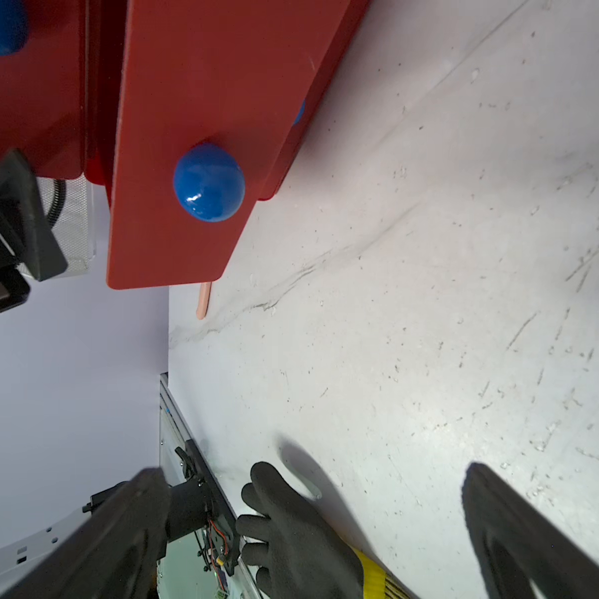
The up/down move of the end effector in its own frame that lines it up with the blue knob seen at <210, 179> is 6cm up.
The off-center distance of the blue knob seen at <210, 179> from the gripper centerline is 5cm left.
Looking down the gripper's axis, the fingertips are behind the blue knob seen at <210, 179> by 9cm.
